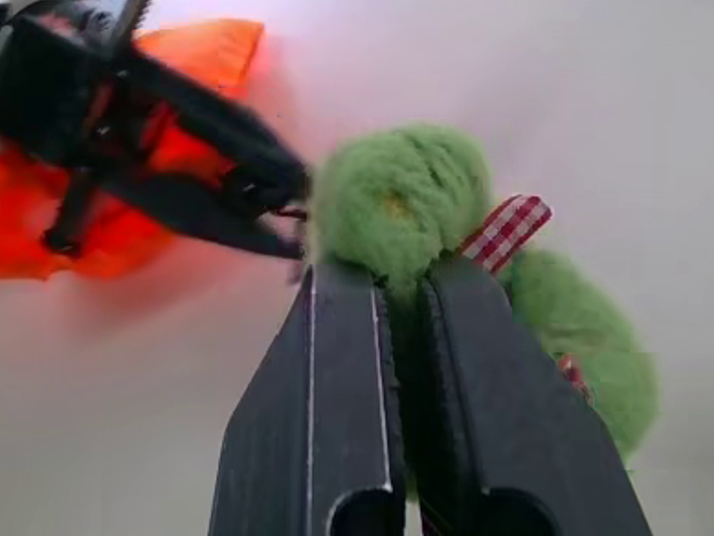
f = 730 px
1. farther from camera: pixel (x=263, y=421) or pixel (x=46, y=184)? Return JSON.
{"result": "pixel (x=46, y=184)"}
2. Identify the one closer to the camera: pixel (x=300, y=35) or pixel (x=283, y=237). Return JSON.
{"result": "pixel (x=283, y=237)"}
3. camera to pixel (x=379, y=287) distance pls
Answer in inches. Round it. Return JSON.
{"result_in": 3}
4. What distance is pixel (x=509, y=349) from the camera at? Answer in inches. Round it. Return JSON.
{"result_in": 3}
